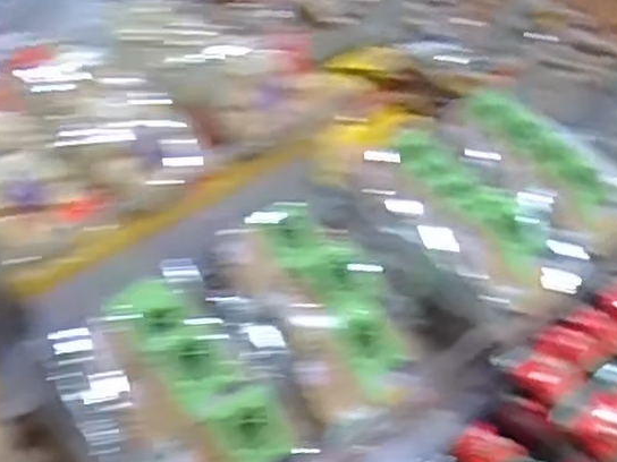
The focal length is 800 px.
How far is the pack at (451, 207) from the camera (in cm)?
71.8
